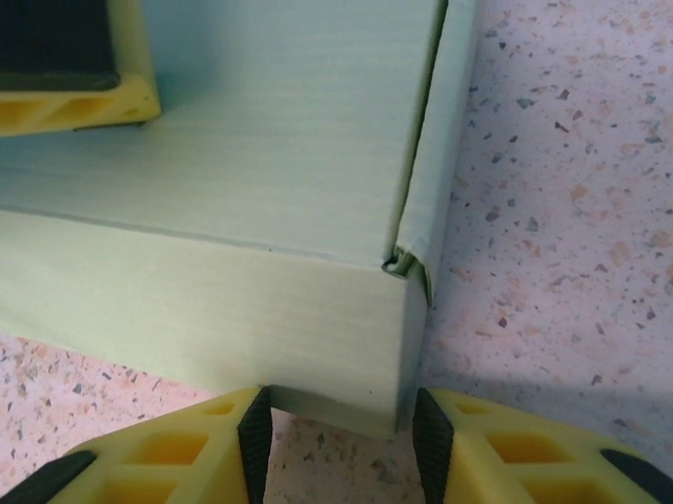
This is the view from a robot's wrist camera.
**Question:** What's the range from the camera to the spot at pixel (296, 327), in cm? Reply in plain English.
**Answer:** 7.7 cm.

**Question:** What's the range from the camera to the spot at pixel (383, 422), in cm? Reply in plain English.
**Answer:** 8.8 cm.

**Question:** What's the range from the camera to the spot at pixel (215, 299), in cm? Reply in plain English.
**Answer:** 8.0 cm.

